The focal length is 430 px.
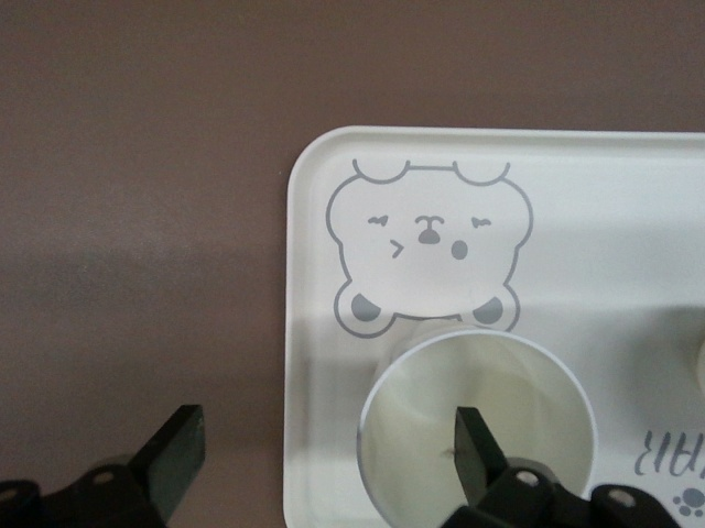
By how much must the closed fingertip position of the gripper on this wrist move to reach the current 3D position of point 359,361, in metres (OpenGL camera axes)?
(0.012, 0.015, -0.056)

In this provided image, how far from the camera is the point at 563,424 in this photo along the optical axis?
0.178m

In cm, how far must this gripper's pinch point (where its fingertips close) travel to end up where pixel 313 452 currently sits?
6.7

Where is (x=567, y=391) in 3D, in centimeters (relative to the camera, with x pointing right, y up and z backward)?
(8.9, -5.1, -17.8)

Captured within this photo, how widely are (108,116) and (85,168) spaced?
0.099ft

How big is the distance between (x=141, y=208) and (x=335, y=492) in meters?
0.180

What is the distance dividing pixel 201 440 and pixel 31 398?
143 millimetres

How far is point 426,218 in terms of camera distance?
0.216 meters

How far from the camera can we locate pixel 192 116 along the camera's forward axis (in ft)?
0.722

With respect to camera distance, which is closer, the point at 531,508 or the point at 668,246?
the point at 531,508

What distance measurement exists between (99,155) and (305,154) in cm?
11.2

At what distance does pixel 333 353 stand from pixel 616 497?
14.4 centimetres

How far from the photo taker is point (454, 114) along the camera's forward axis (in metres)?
0.216

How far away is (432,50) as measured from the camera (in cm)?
21.5

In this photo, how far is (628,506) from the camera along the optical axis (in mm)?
92

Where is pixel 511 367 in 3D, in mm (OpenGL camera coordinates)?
(75, -48, -205)

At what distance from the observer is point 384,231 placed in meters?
0.217

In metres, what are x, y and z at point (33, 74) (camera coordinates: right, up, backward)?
(-0.168, 0.102, -0.222)

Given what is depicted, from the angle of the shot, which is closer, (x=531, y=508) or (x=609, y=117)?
(x=531, y=508)

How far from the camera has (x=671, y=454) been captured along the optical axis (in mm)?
217

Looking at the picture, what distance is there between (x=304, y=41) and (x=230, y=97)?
0.047 metres

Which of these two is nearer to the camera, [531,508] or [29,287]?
[531,508]

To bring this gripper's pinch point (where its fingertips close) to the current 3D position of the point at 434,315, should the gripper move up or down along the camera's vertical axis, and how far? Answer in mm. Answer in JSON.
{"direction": "up", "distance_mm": 39}

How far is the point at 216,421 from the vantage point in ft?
0.740

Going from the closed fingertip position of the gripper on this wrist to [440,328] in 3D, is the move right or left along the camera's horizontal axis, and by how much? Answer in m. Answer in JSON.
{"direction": "right", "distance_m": 0.052}
